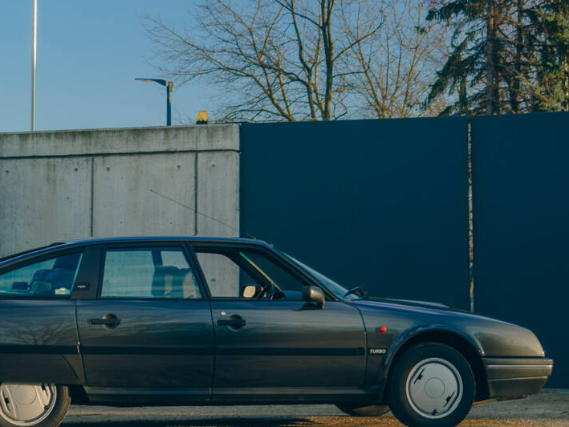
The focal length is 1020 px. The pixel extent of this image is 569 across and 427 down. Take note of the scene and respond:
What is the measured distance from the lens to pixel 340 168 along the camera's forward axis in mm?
13048

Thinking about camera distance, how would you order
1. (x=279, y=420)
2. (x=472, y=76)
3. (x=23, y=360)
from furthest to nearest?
(x=472, y=76)
(x=279, y=420)
(x=23, y=360)

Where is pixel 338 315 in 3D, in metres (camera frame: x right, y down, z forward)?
(0.40, 0.76, 7.59)

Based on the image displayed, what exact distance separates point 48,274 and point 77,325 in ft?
1.56

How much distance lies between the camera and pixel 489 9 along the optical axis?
92.5 ft

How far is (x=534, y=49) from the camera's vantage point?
27.9 m

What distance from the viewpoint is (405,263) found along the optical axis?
12.7 m

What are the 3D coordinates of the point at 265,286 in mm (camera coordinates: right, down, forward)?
(-151, 575, 7951)

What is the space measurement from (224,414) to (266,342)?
7.08 feet

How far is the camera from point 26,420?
7.35 m

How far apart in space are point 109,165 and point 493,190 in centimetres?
520

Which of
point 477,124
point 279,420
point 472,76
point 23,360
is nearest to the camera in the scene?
point 23,360

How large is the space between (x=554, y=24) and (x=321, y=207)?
1666 cm

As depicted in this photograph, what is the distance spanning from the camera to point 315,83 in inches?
1092

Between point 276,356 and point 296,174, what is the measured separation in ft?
19.5

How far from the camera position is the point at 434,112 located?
29.9 metres

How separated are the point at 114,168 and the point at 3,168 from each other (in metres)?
1.75

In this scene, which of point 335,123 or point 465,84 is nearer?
point 335,123

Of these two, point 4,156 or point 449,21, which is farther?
point 449,21

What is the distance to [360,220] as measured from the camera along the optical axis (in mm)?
12908

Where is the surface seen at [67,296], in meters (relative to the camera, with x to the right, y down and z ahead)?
(-1.59, 0.61, 7.42)

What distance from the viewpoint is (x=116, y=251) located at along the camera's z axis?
25.1ft

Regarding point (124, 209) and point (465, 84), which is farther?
point (465, 84)
